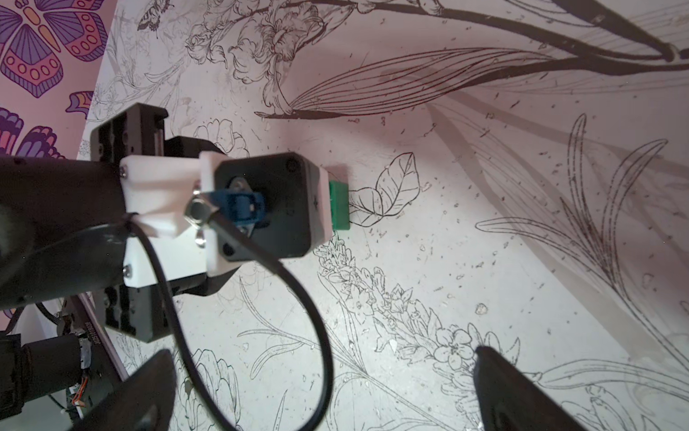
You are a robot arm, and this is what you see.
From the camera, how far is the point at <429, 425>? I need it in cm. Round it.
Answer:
19 cm.
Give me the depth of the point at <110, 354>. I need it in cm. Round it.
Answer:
39 cm.
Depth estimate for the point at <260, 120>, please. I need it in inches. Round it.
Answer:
11 in.
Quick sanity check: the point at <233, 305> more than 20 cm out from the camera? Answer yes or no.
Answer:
Yes.
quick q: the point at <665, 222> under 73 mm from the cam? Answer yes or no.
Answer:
No.
